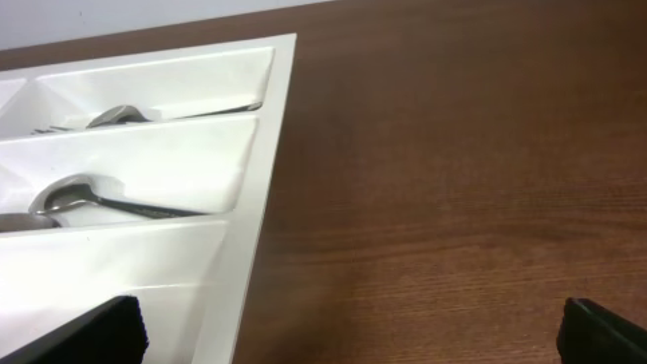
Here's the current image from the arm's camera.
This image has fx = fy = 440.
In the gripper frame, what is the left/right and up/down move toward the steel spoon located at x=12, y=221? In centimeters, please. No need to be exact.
Move the gripper 25 cm to the left and 11 cm down.
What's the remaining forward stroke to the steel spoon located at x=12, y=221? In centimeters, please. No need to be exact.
20 cm in the pointing direction.
